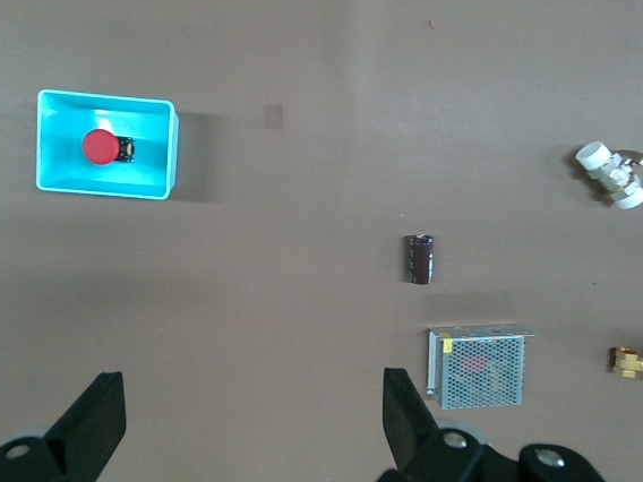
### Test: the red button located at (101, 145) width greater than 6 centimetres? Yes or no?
No

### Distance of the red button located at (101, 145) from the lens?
47.1 centimetres

